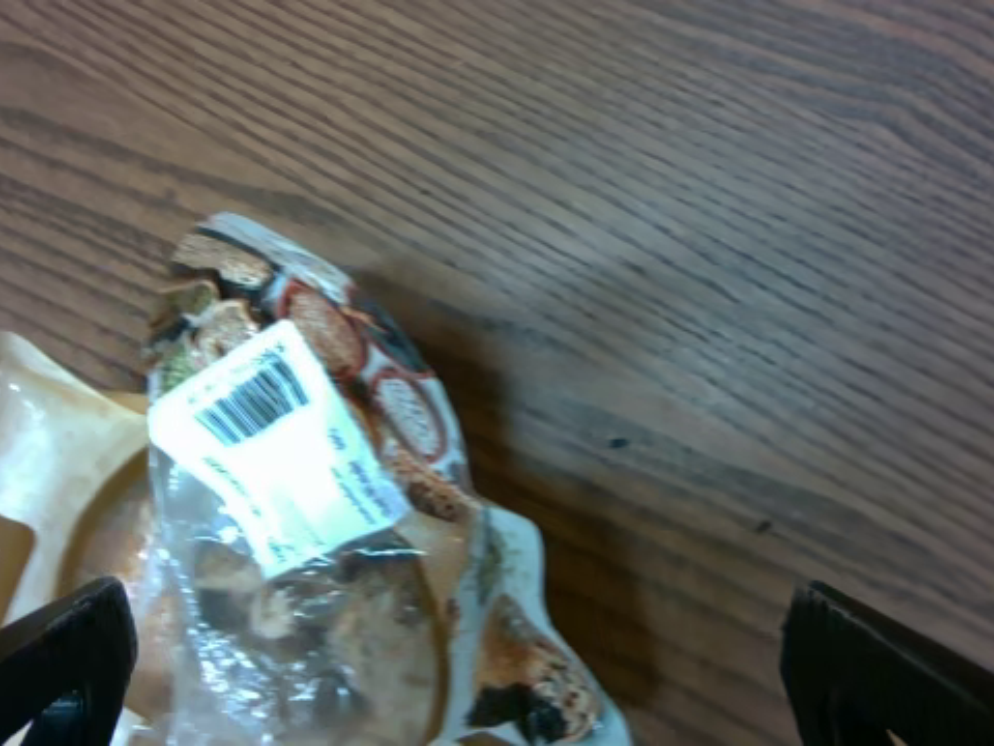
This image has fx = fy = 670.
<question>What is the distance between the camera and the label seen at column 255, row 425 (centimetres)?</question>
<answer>The label seen at column 255, row 425 sits about 13.2 centimetres away.</answer>
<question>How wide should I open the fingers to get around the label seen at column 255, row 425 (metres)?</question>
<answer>roughly 0.032 metres</answer>
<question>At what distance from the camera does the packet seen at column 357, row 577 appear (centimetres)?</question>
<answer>Somewhere near 13.9 centimetres.</answer>
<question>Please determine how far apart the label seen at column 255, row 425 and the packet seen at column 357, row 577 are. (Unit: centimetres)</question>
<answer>About 3.8 centimetres, straight-line.</answer>
